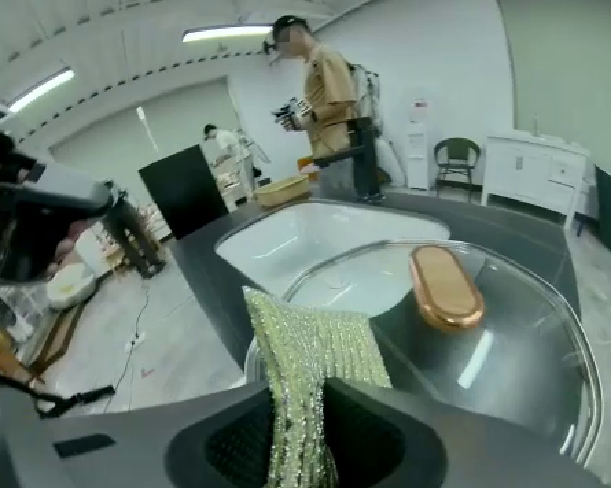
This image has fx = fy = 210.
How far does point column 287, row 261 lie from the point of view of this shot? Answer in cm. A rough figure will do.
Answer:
Roughly 56 centimetres from the viewpoint.
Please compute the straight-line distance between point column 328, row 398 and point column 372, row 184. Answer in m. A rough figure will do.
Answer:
roughly 0.47 metres
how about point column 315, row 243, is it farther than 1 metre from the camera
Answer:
nope
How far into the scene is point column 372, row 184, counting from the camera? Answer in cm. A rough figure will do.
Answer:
It's about 47 centimetres away.
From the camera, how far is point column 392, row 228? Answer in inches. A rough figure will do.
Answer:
That's 16 inches.
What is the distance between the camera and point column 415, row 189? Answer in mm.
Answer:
About 2743 millimetres from the camera.
